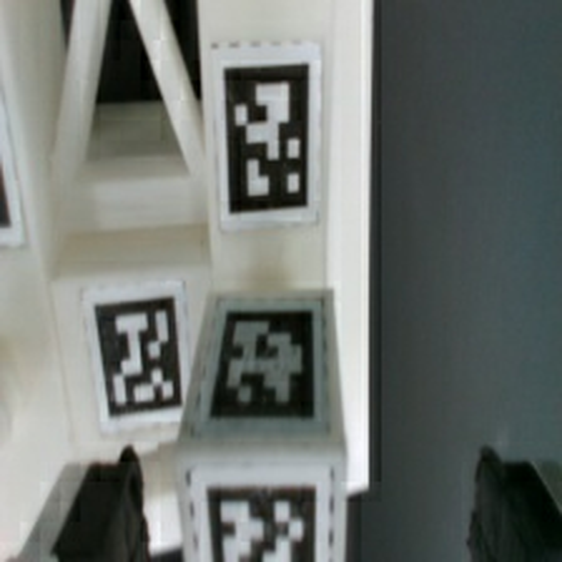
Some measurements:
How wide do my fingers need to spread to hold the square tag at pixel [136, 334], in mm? Side to side, the width of the square tag at pixel [136, 334] is about 25 millimetres.
